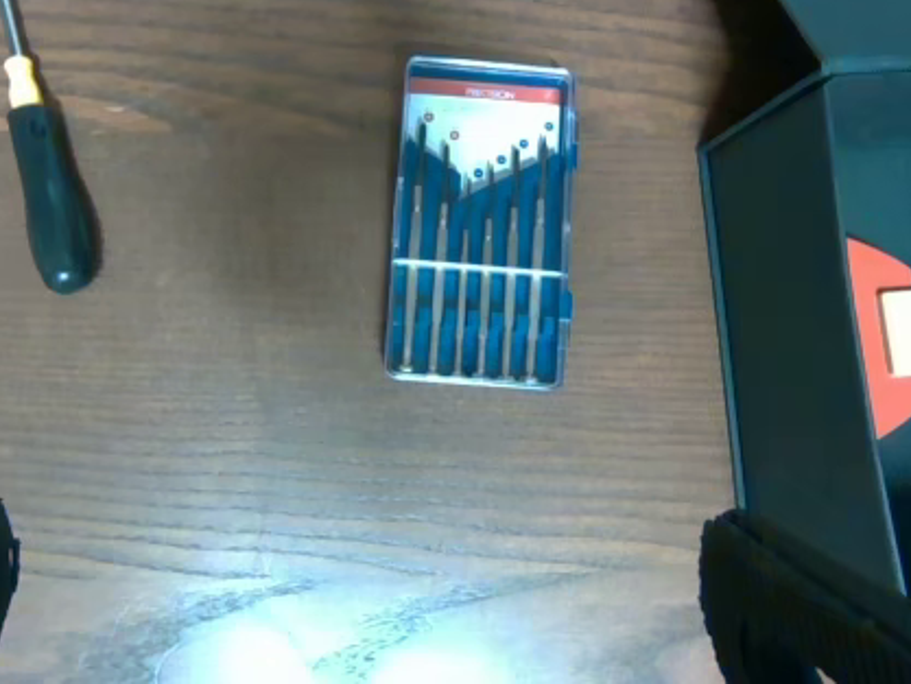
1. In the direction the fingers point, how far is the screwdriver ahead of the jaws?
18.0 centimeters along the approach axis.
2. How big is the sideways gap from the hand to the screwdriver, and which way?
Just about 11.4 centimeters left.
